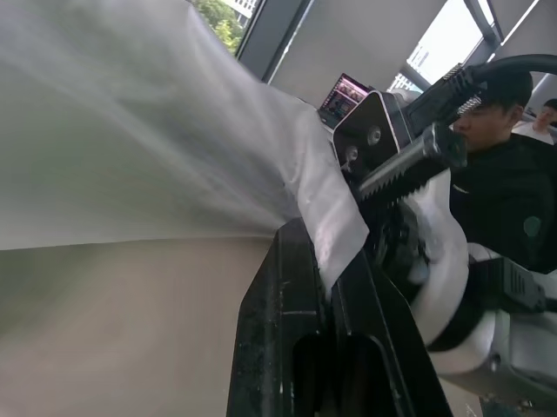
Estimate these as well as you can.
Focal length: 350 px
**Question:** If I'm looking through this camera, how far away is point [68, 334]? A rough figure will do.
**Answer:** That's 6 in.

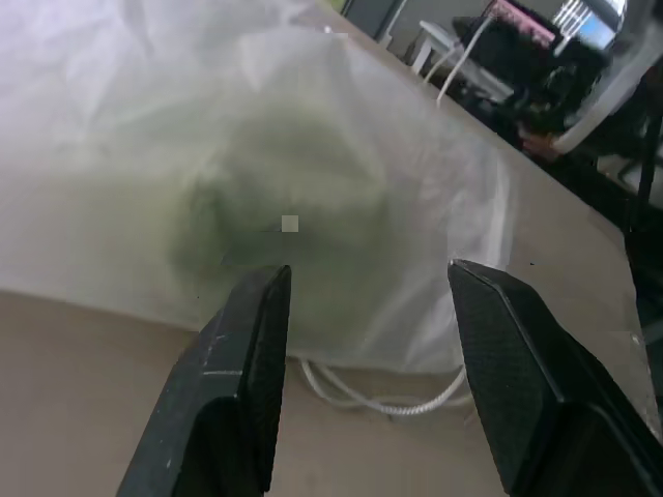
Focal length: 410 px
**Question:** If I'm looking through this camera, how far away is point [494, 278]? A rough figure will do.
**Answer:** That's 3 in.

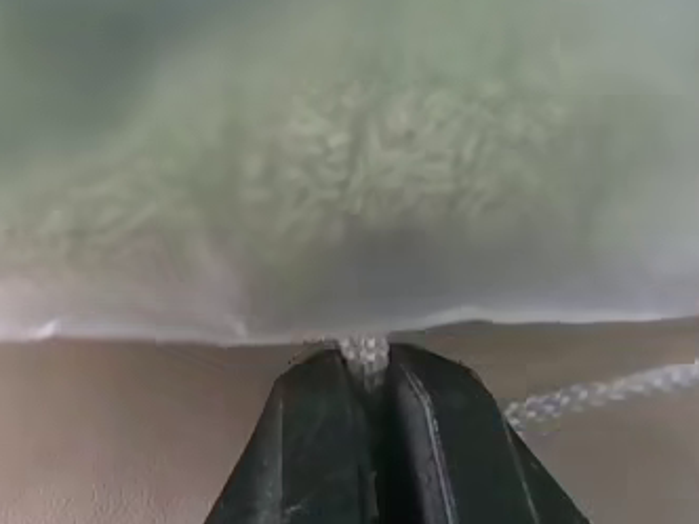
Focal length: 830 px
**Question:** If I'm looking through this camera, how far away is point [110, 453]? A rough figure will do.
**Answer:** That's 4 in.

